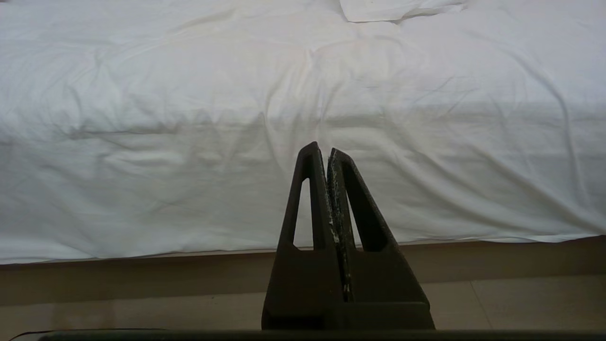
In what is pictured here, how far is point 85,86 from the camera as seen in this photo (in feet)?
1.238

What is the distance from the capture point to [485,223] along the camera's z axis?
18.53 inches

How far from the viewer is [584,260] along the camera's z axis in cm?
77.0

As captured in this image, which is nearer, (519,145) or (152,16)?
(519,145)

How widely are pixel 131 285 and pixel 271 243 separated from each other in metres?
0.520

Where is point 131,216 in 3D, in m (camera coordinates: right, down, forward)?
(-0.247, 0.064, 0.440)

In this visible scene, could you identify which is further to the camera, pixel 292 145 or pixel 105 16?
pixel 105 16

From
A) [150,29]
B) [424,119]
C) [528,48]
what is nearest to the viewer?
[424,119]

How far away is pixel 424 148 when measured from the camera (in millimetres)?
381

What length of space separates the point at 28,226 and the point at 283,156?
0.417 meters

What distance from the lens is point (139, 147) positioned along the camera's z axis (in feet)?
1.261

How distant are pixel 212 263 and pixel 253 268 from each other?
111 mm

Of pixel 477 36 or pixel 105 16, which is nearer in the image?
pixel 477 36

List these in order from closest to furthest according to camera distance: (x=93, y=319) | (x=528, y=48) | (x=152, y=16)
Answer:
(x=528, y=48) → (x=152, y=16) → (x=93, y=319)

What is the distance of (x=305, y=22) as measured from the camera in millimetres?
504

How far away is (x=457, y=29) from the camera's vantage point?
0.464m

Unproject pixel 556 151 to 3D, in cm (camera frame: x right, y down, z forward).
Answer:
(32.8, -2.8, 39.1)

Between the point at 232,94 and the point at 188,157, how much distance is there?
9.9 cm

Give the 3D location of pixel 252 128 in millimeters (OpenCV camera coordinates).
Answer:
(-61, -53, 367)

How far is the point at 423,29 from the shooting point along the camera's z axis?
1.538 feet

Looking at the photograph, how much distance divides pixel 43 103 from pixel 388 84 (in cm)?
41.7

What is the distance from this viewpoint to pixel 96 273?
2.630 feet

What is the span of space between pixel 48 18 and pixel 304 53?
503mm
